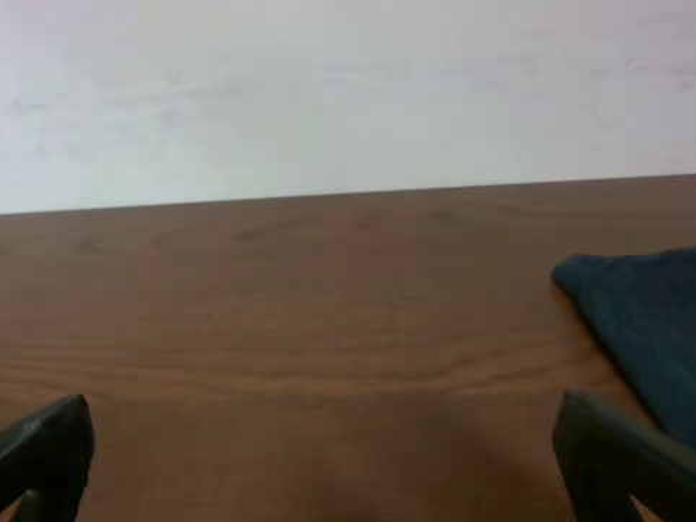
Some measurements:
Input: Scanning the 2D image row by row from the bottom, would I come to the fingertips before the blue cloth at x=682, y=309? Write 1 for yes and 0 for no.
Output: 1.
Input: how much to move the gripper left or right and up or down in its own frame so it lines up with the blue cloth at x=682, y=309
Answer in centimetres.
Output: Right: 25.6 centimetres; down: 9.8 centimetres.
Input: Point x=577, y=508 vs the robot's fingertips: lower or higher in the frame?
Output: Lower.
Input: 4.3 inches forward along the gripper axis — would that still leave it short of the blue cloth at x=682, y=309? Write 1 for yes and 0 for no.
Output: 1
